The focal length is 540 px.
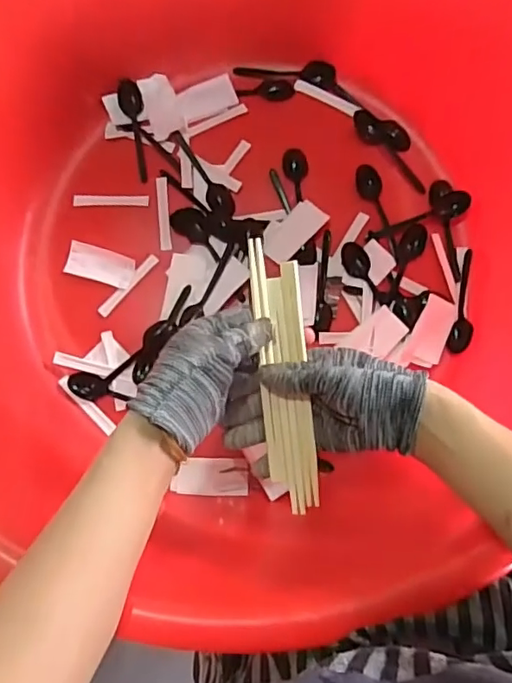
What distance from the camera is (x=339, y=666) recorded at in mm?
247

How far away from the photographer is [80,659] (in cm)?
32.4

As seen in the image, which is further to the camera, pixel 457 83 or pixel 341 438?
pixel 457 83

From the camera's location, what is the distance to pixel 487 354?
573 millimetres

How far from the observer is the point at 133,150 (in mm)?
660

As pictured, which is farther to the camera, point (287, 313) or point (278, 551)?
point (278, 551)

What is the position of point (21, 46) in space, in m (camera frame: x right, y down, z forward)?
(-0.245, -0.308, 0.568)

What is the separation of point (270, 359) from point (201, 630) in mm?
199

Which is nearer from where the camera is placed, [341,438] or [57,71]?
[341,438]

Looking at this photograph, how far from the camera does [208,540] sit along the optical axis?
0.540 m

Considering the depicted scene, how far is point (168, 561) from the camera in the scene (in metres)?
0.500

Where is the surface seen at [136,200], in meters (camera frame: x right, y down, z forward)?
(-0.143, -0.168, 0.649)

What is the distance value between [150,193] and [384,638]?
51.8 cm

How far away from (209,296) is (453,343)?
0.279 m

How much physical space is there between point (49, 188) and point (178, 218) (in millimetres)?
157

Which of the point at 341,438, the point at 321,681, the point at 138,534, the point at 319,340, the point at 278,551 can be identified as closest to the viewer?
the point at 321,681

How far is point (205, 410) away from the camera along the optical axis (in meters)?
0.376

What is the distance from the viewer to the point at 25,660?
0.301 m

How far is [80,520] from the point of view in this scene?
0.338 meters

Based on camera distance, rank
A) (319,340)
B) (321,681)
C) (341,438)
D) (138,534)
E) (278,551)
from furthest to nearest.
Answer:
(319,340), (278,551), (341,438), (138,534), (321,681)

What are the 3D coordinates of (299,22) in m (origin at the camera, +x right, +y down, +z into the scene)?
(0.051, -0.373, 0.636)

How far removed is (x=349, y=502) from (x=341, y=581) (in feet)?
0.290

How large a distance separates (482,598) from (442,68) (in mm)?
516
